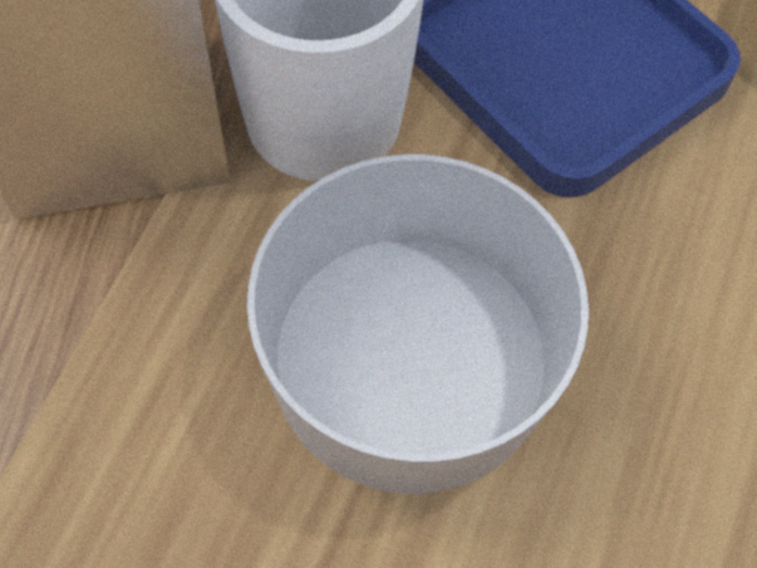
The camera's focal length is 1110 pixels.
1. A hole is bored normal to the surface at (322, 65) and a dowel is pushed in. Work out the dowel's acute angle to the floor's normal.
about 89 deg
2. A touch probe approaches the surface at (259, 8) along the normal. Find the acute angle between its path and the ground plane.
about 3 deg
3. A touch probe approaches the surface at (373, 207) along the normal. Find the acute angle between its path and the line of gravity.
about 84 deg
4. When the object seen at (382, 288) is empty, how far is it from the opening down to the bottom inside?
about 0.040 metres
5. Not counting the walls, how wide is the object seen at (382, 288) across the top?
about 0.087 metres
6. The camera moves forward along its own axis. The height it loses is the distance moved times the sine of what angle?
about 63 deg
